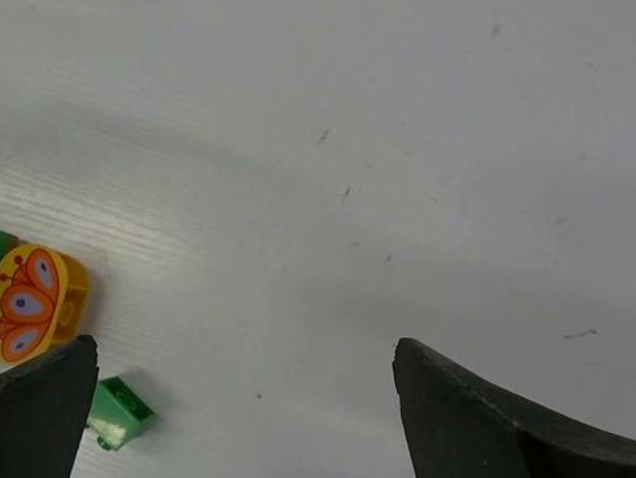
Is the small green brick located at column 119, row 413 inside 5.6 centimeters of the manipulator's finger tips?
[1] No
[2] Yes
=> 1
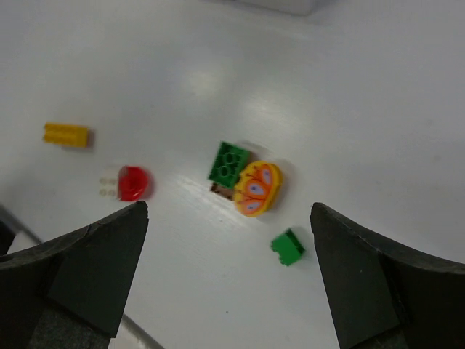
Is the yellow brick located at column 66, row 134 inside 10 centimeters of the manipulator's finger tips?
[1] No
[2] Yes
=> 1
